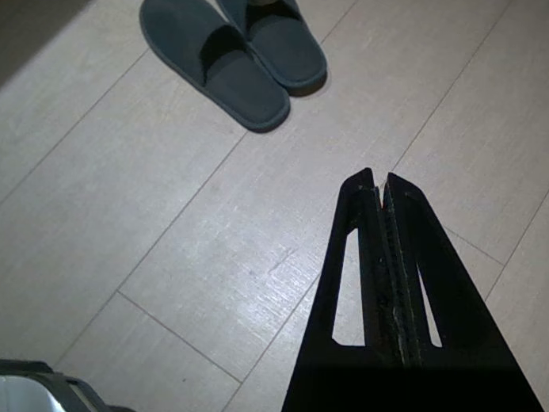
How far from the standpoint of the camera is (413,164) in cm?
70.5

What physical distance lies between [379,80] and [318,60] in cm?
9.7

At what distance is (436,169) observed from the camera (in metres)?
0.702

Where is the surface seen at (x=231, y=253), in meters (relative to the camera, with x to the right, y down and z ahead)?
(-0.054, 0.063, 0.684)

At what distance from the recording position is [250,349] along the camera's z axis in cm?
64.5

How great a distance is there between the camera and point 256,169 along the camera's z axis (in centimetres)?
71.7

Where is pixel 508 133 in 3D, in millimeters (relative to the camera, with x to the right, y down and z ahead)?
(345, -108, 711)

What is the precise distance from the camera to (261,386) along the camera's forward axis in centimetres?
63.1

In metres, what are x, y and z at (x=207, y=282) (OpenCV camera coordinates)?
(-0.084, 0.098, 0.674)

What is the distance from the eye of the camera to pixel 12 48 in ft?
2.587

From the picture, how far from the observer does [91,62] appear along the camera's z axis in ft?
2.547

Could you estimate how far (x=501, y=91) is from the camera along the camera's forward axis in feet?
2.400

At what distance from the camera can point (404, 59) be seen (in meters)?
0.755

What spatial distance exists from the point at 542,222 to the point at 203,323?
480mm

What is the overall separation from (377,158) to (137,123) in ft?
1.122

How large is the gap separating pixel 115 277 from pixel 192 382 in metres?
0.167

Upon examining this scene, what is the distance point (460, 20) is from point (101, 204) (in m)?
0.602

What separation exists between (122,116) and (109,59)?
9.6 centimetres
